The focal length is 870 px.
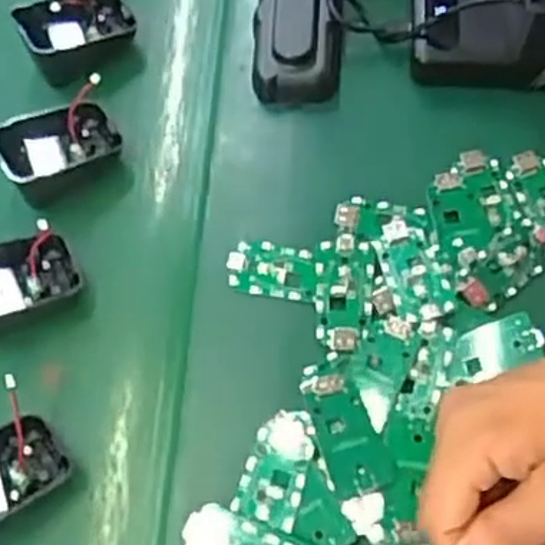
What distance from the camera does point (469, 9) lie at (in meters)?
0.505

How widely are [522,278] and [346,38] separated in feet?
0.614

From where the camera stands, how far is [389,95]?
551 mm

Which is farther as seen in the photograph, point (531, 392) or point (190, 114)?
point (190, 114)

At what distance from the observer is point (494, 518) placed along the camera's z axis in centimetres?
31.9

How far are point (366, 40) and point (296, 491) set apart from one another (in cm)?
28.5

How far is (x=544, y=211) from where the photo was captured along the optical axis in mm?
503

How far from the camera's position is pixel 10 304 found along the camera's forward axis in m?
0.497

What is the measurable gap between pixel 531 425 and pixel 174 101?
0.336m

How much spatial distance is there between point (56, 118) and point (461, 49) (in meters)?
0.247

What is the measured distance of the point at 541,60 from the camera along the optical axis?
513 millimetres

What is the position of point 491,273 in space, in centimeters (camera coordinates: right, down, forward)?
(12.3, 0.0, 48.2)

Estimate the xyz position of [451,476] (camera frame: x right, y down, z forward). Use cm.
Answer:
(6.7, 7.7, 32.1)

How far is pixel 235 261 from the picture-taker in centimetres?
49.2

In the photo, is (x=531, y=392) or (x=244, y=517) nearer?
(x=531, y=392)

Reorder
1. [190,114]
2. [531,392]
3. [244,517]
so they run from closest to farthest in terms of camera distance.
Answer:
[531,392] < [244,517] < [190,114]

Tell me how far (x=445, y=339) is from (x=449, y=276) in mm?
38

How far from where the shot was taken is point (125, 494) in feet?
1.473

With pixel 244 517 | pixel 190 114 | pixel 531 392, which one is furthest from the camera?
pixel 190 114

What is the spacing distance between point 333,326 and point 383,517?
10.5cm

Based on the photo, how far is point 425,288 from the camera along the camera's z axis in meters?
0.473

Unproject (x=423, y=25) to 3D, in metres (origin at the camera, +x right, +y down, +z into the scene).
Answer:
(0.092, -0.149, 0.527)
